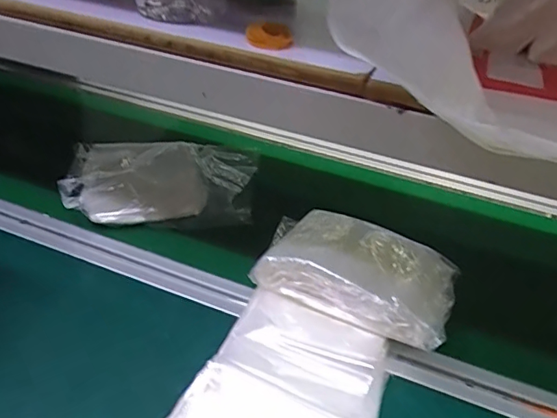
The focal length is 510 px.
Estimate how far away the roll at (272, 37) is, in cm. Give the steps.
Endpoints: (245, 33), (293, 38)
Physical size ≈ 3.7 cm
Size in the image = √((293 - 245)² + (38 - 33)²) = 48 px
Depth = focal length × physical size / size in the image = 510 × 3.7 / 48 = 39.3 cm
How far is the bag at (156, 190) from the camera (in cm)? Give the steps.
Endpoints: (56, 181), (249, 193)
Physical size ≈ 23.1 cm
Size in the image = √((249 - 56)² + (193 - 181)²) = 193 px
Depth = focal length × physical size / size in the image = 510 × 23.1 / 193 = 61.0 cm
